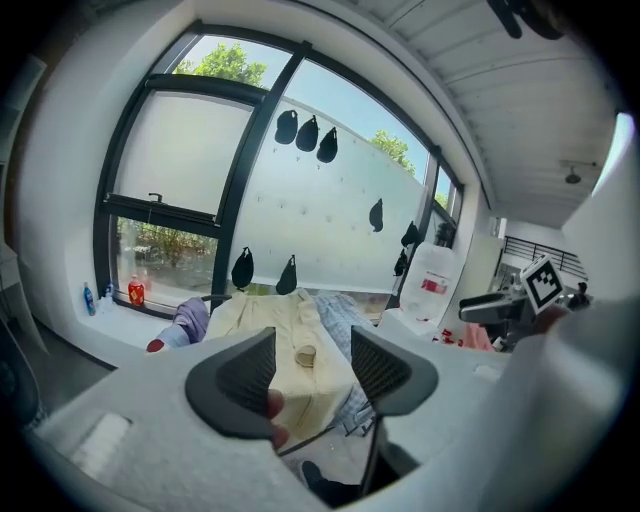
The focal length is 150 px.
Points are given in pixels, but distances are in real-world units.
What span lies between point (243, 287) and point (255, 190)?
2.043 ft

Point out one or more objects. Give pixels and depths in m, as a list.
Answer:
- cream garment (293,341): 0.429 m

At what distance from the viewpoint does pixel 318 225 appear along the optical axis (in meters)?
1.039

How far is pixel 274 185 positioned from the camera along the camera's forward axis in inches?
34.02

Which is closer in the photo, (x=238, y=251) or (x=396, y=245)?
(x=238, y=251)

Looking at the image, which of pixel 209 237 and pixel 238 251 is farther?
pixel 238 251

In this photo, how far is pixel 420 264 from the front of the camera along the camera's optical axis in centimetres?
77.7

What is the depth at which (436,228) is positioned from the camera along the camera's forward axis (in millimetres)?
1539

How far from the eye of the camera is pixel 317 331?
48.0 cm

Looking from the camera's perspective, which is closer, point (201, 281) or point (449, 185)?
point (201, 281)

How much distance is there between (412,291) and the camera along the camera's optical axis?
0.790 m

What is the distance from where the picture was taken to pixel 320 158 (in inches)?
35.79

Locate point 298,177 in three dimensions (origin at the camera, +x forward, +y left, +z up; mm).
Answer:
(902, 109, 497)

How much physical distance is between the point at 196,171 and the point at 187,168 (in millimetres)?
60

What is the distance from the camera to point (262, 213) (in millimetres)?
884

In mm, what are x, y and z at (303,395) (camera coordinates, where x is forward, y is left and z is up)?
(256, 26, -304)

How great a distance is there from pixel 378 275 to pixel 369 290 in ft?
0.563

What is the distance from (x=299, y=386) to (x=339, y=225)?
3.264 feet
